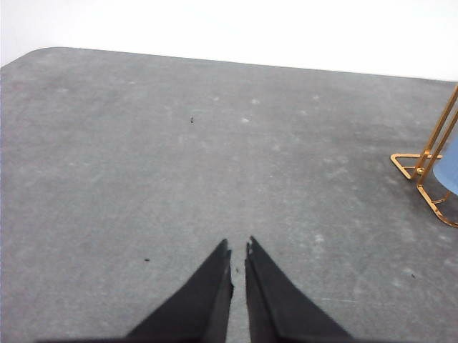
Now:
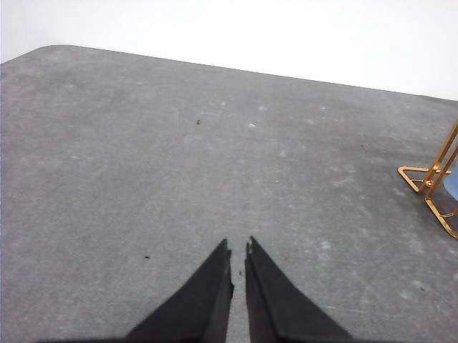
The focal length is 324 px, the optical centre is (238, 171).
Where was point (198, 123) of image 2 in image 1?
[192, 122]
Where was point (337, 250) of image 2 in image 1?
[331, 242]
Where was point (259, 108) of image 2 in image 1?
[252, 101]
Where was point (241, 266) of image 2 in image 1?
[239, 264]
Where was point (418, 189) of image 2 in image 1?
[410, 176]
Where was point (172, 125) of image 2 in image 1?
[166, 125]
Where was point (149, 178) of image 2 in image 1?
[146, 181]
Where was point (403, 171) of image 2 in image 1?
[396, 158]
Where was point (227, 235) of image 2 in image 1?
[224, 234]
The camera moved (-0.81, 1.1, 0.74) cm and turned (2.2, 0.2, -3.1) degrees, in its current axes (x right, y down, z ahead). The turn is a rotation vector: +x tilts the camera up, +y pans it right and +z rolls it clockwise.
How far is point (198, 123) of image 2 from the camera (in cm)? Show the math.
Same point in image 1: (192, 122)
Lens distortion: small
Without the rotation = (192, 122) rotated by (-2.2, -0.2, 3.1) degrees = (193, 132)
Parallax in y = 132 - 123 = 9 px, too small to triangulate
Estimated depth: about 46.0 cm
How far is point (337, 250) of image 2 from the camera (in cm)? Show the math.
Same point in image 1: (331, 242)
Lens distortion: small
Without the rotation = (331, 242) rotated by (-2.2, -0.2, 3.1) degrees = (326, 260)
Parallax in x = 326 - 337 = -11 px
Pixels from centre = 326 - 238 = 88 px
Depth = (focal length * move right - pixels from centre * move ahead) / parallax = (324 * (-0.81) - 88 * 0.74) / (-11) = (-262.44 - 65.12) / (-11) = -327.56 / (-11) = 29.8 cm
